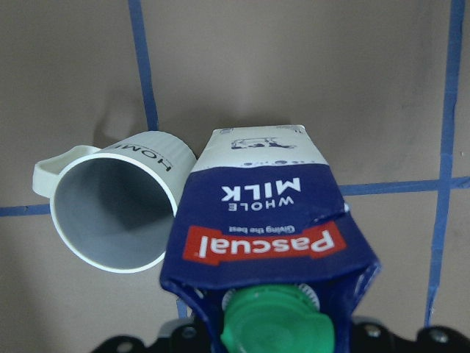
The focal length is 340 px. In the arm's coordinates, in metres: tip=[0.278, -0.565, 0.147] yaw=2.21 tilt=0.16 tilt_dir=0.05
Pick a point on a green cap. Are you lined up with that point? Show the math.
Green cap: pixel (272, 320)
Spot straight below the gripper: (264, 200)
Offset right in the image ≈ 0.003 m
Offset up in the image ≈ 0.026 m (measured parallel to the ground, though from here the point appears below the landing spot)
Image right, in the arm's axes = (cos(yaw), sin(yaw)) = (cos(2.21), sin(2.21)) = (-0.597, 0.803)
Image up, in the arm's axes = (-sin(yaw), cos(yaw)) = (-0.803, -0.597)
Move = offset right × image right + offset up × image up = 0.003 × (-0.597, 0.803) + 0.026 × (-0.803, -0.597) = (-0.023, -0.013) m
Goal = tip + move = (0.278, -0.565) + (-0.023, -0.013) = (0.255, -0.578) m
Distance to move = √((-0.023)² + (-0.013)²) = 0.026 m
Lined up (within 0.02 m)? 0.026 ≥ 0.02, so no
